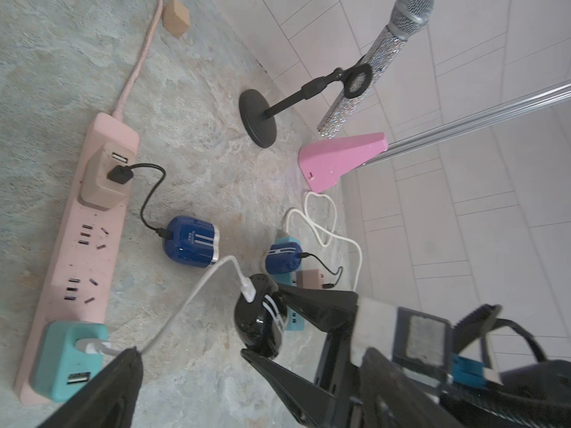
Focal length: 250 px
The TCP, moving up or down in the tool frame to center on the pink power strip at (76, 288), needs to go 5.5 cm down.
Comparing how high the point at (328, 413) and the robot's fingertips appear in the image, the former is lower.
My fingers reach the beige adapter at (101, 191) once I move 11.3 cm to the left, 1.5 cm up and 11.6 cm forward.
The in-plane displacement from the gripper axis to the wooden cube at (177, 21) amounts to 10.8 cm to the left and 15.5 cm up.
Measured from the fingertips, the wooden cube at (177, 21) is 43.2 cm away.
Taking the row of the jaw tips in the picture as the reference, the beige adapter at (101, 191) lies above it.
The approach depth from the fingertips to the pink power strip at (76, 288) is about 9.4 cm.
